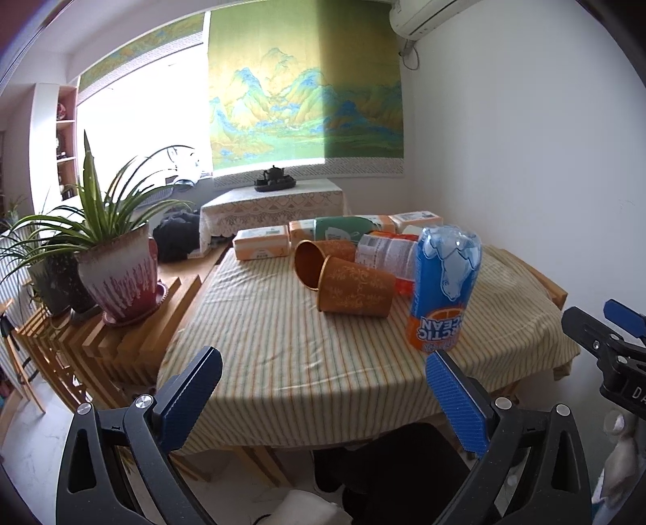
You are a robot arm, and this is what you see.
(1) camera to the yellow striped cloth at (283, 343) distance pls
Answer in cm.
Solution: About 28.8 cm
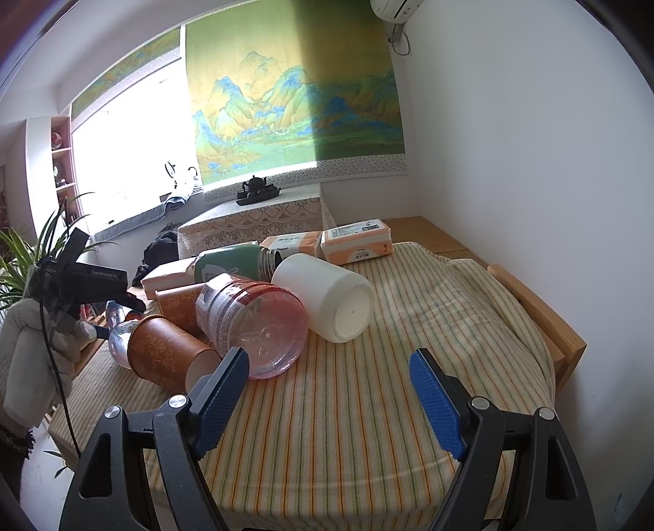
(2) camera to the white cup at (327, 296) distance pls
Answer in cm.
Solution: About 23.0 cm
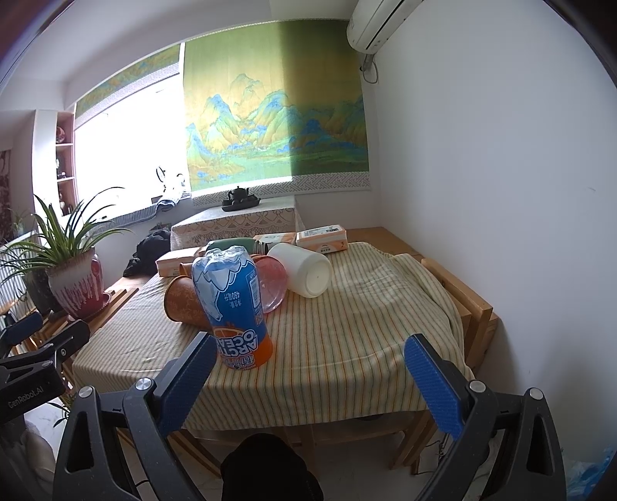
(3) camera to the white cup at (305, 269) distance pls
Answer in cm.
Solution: About 35.7 cm
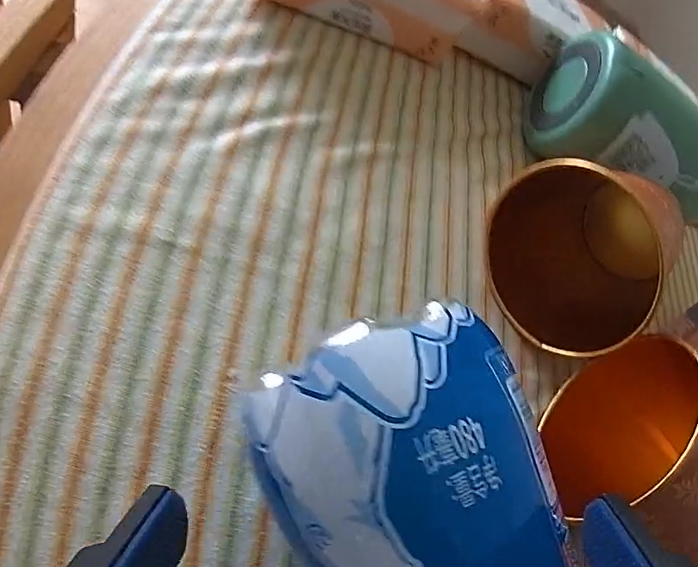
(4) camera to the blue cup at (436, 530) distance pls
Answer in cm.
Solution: About 9.6 cm
